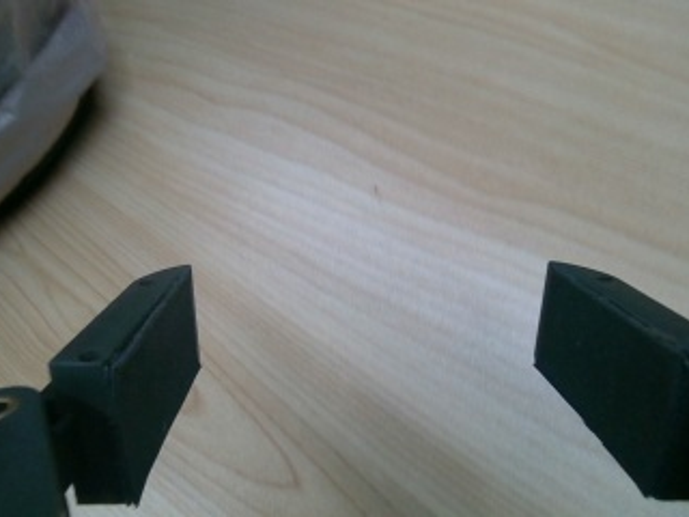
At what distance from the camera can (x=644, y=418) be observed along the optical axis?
0.235 ft

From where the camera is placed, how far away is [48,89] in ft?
0.617

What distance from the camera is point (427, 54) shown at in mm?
231

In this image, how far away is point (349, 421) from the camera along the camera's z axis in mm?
142

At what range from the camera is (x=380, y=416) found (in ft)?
0.466

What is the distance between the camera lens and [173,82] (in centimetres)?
23.5

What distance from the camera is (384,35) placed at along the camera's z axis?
0.242 m

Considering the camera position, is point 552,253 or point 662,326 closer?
point 662,326

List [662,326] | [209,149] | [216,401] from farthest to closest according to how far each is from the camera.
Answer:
[209,149] > [216,401] > [662,326]

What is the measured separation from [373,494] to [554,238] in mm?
107

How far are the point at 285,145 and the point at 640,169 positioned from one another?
142mm

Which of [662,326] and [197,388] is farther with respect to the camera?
[197,388]

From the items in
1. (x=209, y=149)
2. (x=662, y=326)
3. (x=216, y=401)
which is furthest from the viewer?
(x=209, y=149)

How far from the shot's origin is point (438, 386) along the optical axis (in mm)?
146

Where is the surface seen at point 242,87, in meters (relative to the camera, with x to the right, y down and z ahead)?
(-0.051, -0.085, 0.228)

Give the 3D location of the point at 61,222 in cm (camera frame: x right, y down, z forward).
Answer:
(-12.0, -1.5, 19.2)

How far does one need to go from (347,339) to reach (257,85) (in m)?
0.140

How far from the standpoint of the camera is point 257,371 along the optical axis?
0.500 feet

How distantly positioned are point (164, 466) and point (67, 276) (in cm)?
8.7

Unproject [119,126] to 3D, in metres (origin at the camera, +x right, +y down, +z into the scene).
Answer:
(-0.109, -0.064, 0.221)

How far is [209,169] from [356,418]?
0.123 m

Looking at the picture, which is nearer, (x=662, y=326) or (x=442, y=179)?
(x=662, y=326)

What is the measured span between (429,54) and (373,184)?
0.086 m
